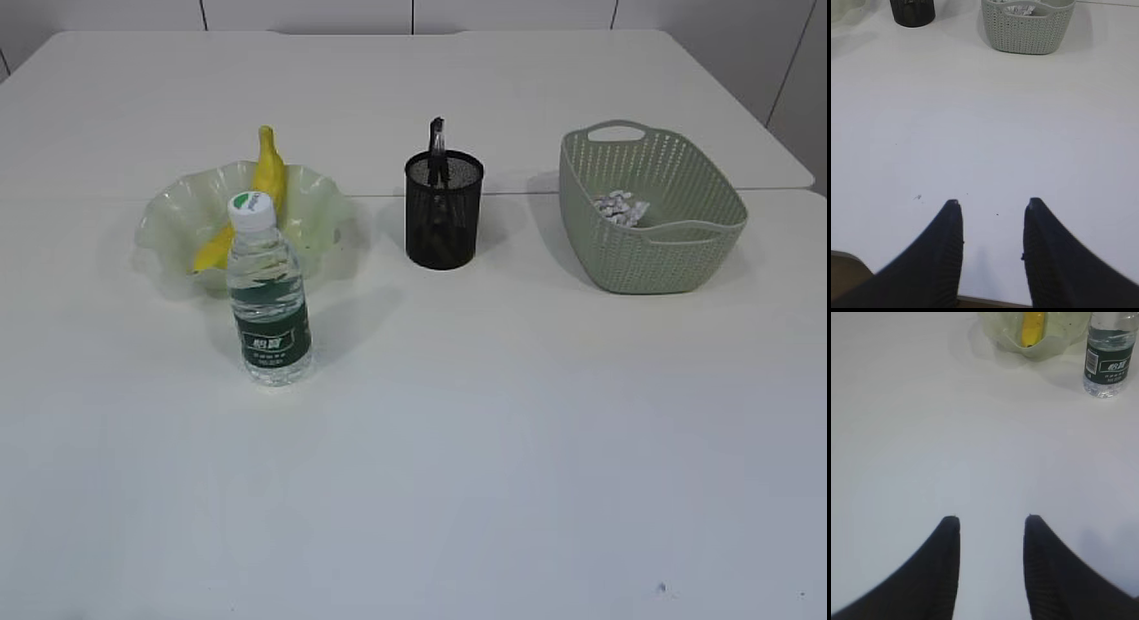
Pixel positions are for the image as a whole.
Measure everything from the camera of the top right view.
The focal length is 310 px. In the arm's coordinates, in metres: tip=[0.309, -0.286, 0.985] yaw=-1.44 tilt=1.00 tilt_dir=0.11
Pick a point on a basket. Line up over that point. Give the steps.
Basket: pixel (1028, 29)
Where the gripper would land: (982, 290)
Offset right in the image ≈ 0.073 m
Offset up in the image ≈ 0.370 m
Image right, in the arm's axes = (cos(yaw), sin(yaw)) = (cos(-1.44), sin(-1.44)) = (0.130, -0.991)
Image up, in the arm's axes = (-sin(yaw), cos(yaw)) = (0.991, 0.130)
Move = offset right × image right + offset up × image up = 0.073 × (0.130, -0.991) + 0.370 × (0.991, 0.130) = (0.376, -0.024) m
Goal = tip + move = (0.309, -0.286) + (0.376, -0.024) = (0.685, -0.310) m
Length of the move = √(0.376² + (-0.024)²) = 0.377 m
Lined up to begin with (within 0.02 m)? 0.377 ≥ 0.02, so no
